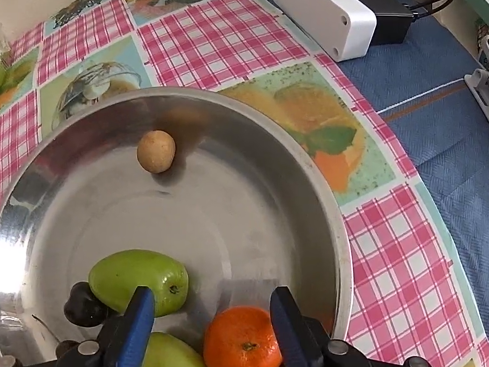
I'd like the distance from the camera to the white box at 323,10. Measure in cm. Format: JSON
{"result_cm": 16.4}

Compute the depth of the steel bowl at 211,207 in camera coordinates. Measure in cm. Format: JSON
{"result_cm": 17.1}

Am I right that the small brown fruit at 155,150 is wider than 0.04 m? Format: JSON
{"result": false}

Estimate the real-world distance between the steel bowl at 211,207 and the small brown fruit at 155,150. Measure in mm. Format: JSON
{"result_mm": 48}

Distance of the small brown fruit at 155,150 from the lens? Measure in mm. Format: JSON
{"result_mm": 167}

